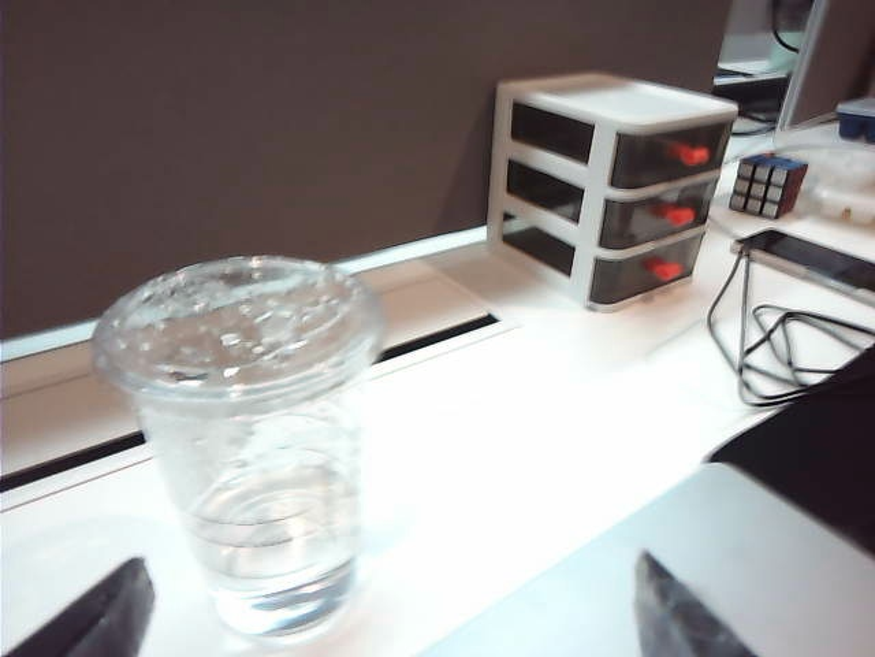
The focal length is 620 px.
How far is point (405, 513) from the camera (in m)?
0.329
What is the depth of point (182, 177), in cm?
44.0
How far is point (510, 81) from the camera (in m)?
0.559
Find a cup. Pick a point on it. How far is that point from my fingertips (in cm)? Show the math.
Where the fingertips would meet: pixel (388, 579), depth ≈ 9.5 cm
Cup: pixel (238, 356), depth ≈ 19.7 cm
Ahead = object depth - fingertip depth = 19.7 - 9.5 = 10.2 cm
Right of the fingertips ≈ -5.7 cm
Down from the fingertips ≈ -3.0 cm
Distance = sqrt(ahead^2 + right^2 + down^2) = sqrt(10.2^2 + (-5.7)^2 + (-3.0)^2) = 12.1 cm
